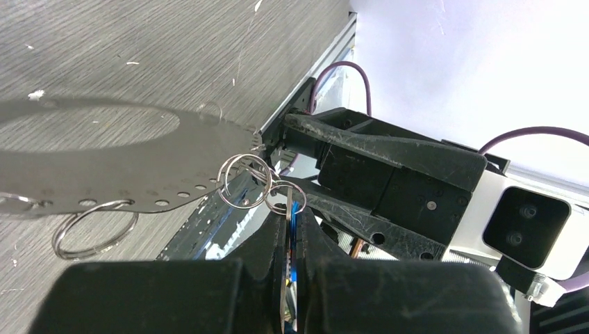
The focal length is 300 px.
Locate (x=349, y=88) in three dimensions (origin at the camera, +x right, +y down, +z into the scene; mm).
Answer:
(135, -196, 734)

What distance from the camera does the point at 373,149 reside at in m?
0.170

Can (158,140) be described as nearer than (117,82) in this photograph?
No

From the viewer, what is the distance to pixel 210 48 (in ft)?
0.906

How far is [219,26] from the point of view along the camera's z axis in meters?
0.276

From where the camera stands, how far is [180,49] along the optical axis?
0.244 metres

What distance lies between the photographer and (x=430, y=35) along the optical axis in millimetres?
567

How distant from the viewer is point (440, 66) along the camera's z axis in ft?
1.967

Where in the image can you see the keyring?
[94, 231]

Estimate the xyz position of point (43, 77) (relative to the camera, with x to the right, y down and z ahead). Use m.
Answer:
(-0.140, -0.051, 0.166)

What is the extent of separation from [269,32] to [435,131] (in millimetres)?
524

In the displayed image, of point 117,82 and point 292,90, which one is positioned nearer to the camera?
point 117,82

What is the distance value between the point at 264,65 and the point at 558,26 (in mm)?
471

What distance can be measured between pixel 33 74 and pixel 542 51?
669 millimetres

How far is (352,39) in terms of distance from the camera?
2.078 ft

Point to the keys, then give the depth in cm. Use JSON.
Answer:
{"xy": [289, 202], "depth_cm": 13.4}

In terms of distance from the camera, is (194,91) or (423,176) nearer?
(423,176)

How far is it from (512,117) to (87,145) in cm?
71.4

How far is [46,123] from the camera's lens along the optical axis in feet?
0.576
